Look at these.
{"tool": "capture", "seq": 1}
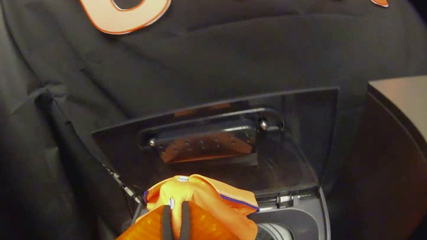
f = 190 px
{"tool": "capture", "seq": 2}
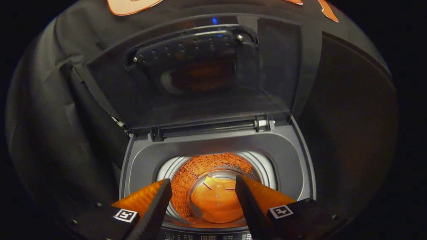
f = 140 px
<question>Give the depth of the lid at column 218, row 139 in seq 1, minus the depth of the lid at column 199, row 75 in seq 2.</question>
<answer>4.5 centimetres.</answer>
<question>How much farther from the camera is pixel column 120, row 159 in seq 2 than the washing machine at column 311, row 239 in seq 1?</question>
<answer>43.4 centimetres.</answer>
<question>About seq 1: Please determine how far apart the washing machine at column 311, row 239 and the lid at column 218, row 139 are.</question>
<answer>About 27.1 centimetres.</answer>
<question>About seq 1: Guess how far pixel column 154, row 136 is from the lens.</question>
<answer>About 25.6 centimetres.</answer>
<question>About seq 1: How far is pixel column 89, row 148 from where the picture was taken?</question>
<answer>About 64.5 centimetres.</answer>
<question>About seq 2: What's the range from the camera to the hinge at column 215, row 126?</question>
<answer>About 27.9 centimetres.</answer>
